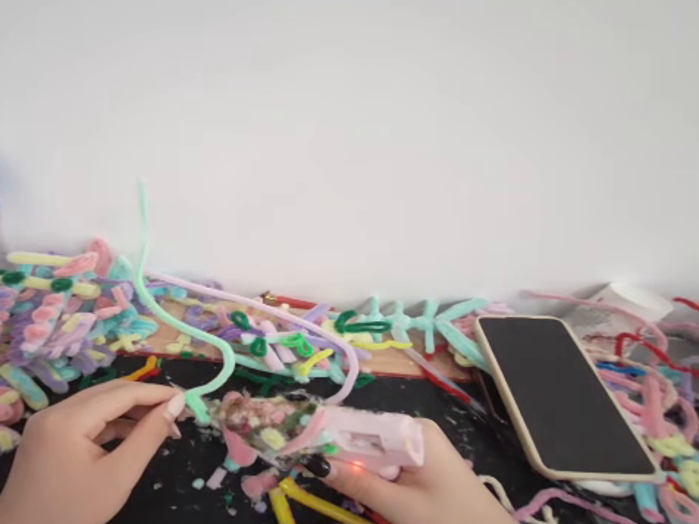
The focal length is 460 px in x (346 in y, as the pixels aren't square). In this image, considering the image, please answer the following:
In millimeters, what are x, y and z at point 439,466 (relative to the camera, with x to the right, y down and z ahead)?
(44, 146, 268)

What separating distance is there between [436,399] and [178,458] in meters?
0.215

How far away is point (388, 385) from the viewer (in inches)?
16.09

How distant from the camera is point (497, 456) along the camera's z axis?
37.7cm

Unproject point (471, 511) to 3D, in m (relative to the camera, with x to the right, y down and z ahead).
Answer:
(0.058, 0.169, 0.260)

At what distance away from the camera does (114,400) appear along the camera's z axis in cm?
22.9

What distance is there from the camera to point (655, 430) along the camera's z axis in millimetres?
405

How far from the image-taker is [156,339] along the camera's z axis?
36.4 centimetres

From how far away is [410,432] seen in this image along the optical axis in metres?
0.236

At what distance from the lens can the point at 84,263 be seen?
1.022ft

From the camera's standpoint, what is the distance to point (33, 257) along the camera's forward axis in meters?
0.306

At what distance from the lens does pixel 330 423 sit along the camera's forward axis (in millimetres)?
235

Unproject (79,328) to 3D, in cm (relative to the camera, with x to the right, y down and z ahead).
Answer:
(-19.0, 6.3, 29.5)
